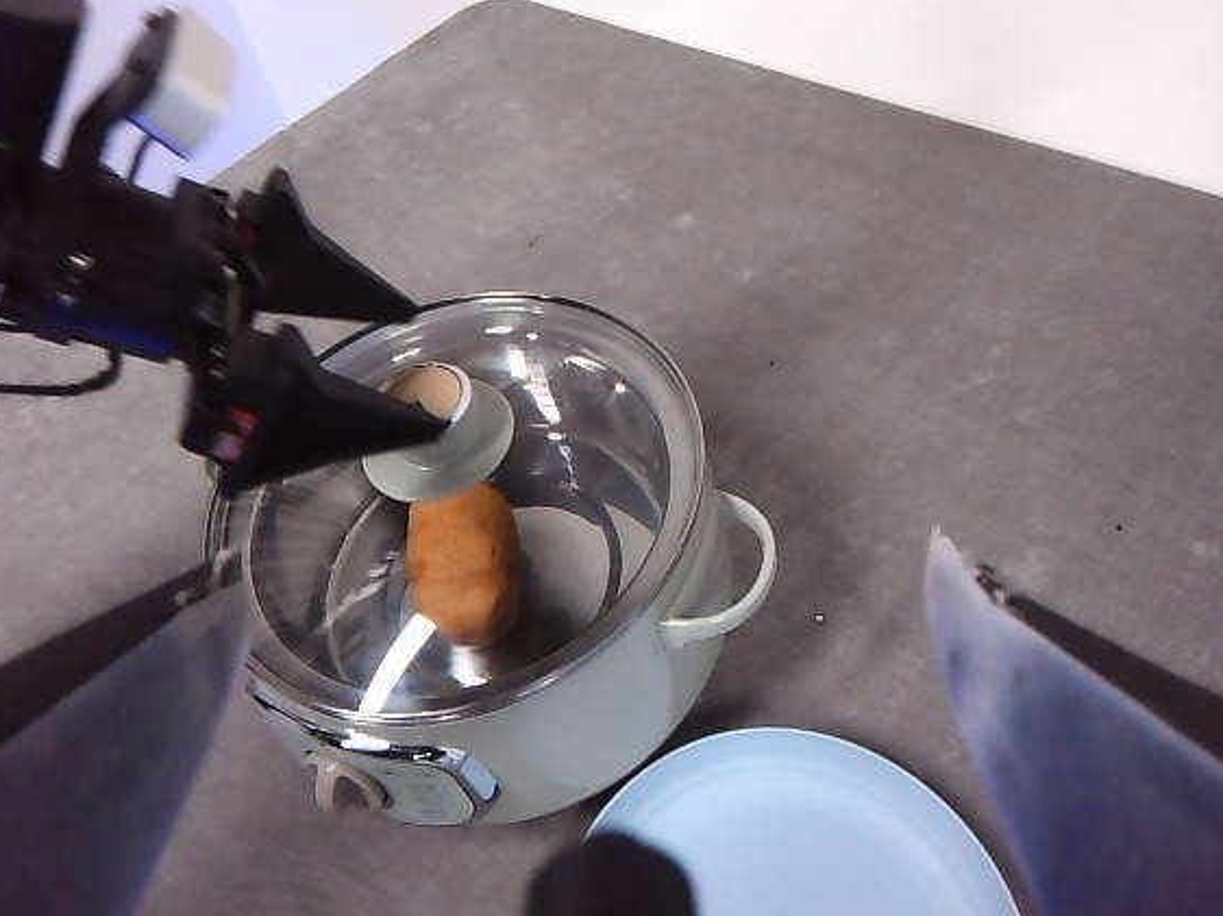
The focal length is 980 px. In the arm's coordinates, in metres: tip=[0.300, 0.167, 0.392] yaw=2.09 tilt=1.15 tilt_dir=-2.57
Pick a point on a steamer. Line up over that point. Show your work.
Steamer: pixel (538, 699)
Where the gripper would land: below the image
Offset right in the image ≈ -0.052 m
Offset up in the image ≈ 0.115 m
Image right, in the arm's axes = (cos(yaw), sin(yaw)) = (cos(2.09), sin(2.09)) = (-0.496, 0.868)
Image up, in the arm's axes = (-sin(yaw), cos(yaw)) = (-0.868, -0.496)
Move = offset right × image right + offset up × image up = -0.052 × (-0.496, 0.868) + 0.115 × (-0.868, -0.496) = (-0.074, -0.102) m
Target = tip + move = (0.300, 0.167) + (-0.074, -0.102) = (0.226, 0.065) m
Distance to move = √((-0.074)² + (-0.102)²) = 0.126 m
Lined up to begin with (within 0.02 m)? 0.126 ≥ 0.02, so no
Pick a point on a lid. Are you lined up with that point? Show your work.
Lid: pixel (579, 418)
Where the gripper would land: below the image
Offset right in the image ≈ -0.040 m
Offset up in the image ≈ 0.290 m
Image right, in the arm's axes = (cos(yaw), sin(yaw)) = (cos(2.09), sin(2.09)) = (-0.496, 0.868)
Image up, in the arm's axes = (-sin(yaw), cos(yaw)) = (-0.868, -0.496)
Move = offset right × image right + offset up × image up = -0.040 × (-0.496, 0.868) + 0.290 × (-0.868, -0.496) = (-0.232, -0.179) m
Target = tip + move = (0.300, 0.167) + (-0.232, -0.179) = (0.068, -0.012) m
Distance to move = √((-0.232)² + (-0.179)²) = 0.293 m
Lined up (within 0.02 m)? 0.293 ≥ 0.02, so no
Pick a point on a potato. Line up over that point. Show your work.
Potato: pixel (466, 558)
Where the gripper would land: below the image
Offset right in the image ≈ -0.091 m
Offset up in the image ≈ 0.195 m
Image right, in the arm's axes = (cos(yaw), sin(yaw)) = (cos(2.09), sin(2.09)) = (-0.496, 0.868)
Image up, in the arm's axes = (-sin(yaw), cos(yaw)) = (-0.868, -0.496)
Move = offset right × image right + offset up × image up = -0.091 × (-0.496, 0.868) + 0.195 × (-0.868, -0.496) = (-0.124, -0.176) m
Target = tip + move = (0.300, 0.167) + (-0.124, -0.176) = (0.176, -0.009) m
Distance to move = √((-0.124)² + (-0.176)²) = 0.215 m
Lined up to begin with (within 0.02 m)? 0.215 ≥ 0.02, so no
